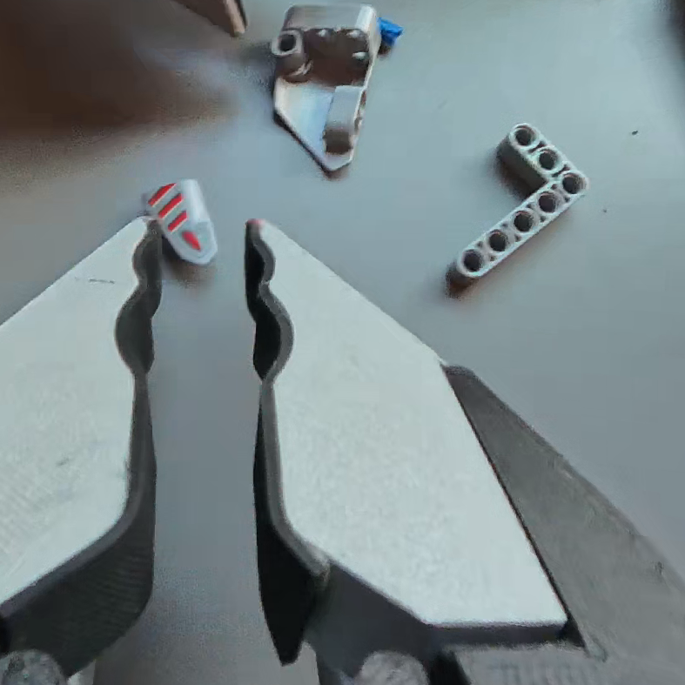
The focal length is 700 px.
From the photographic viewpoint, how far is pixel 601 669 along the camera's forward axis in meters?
0.068

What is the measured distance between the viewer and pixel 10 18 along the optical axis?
17.0 cm

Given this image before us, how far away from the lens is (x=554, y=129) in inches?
7.55

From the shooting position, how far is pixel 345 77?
18.1cm

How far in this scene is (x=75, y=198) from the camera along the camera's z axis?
0.536ft

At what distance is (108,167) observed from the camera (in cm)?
16.7

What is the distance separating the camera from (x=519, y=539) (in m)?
0.078
